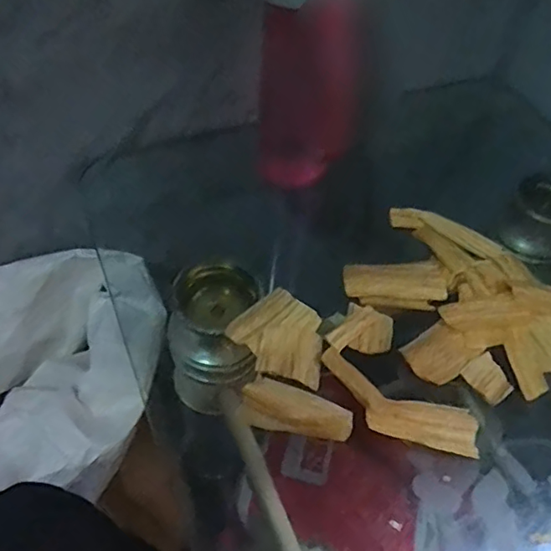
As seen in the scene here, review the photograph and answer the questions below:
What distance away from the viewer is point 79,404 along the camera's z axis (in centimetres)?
48.0

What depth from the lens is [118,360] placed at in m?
0.491

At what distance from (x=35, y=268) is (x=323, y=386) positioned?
333 mm

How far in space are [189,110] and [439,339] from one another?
0.309 metres

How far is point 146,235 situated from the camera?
0.613 meters

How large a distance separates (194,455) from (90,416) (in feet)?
0.670

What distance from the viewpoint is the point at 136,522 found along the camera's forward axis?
64.3 cm

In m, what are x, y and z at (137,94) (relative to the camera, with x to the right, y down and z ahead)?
(-0.122, -0.160, 0.491)

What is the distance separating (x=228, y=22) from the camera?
0.479m

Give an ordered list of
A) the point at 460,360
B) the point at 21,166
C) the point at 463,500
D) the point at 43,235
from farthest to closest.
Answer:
the point at 43,235 → the point at 21,166 → the point at 460,360 → the point at 463,500

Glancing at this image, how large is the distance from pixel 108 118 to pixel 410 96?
356mm

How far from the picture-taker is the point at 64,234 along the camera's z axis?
557 mm

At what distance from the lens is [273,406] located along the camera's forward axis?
35.9 cm

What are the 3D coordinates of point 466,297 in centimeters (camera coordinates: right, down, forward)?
(14.8, 1.7, 43.0)

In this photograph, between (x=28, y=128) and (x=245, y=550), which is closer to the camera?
(x=28, y=128)

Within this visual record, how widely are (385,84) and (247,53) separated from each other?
0.527ft

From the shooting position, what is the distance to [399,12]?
531 mm

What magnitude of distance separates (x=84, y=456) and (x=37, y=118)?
11.31 inches

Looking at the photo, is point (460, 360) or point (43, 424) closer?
point (460, 360)

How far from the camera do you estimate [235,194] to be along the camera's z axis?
639 mm

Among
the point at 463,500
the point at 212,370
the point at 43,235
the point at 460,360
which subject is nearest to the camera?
the point at 463,500

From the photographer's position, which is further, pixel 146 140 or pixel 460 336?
pixel 146 140

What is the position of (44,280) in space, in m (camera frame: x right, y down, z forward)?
(-0.230, 0.005, 0.554)
